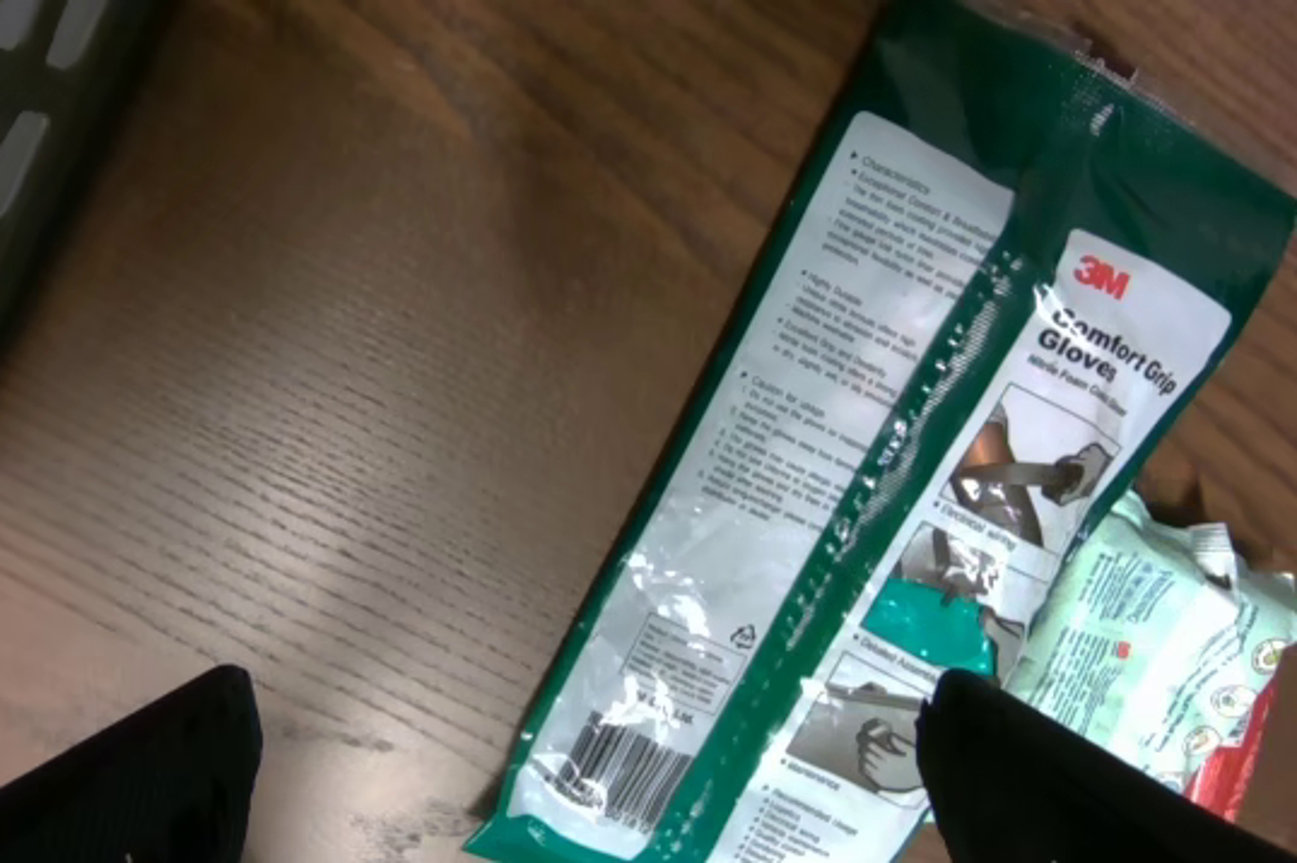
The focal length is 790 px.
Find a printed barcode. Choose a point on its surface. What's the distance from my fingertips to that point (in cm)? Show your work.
Where the fingertips would meet: pixel (577, 712), depth: about 9.5 cm
Printed barcode: pixel (623, 772), depth: about 25.1 cm
Forward = object depth - fingertip depth = 25.1 - 9.5 = 15.6 cm
Right of the fingertips: about 1.3 cm
Down from the fingertips: about 7.5 cm
Distance = sqrt(forward^2 + right^2 + down^2) = sqrt(15.6^2 + 1.3^2 + 7.5^2) = 17.4 cm
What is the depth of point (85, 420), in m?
0.23
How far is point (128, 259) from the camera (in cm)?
21.6
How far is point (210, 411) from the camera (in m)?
0.23
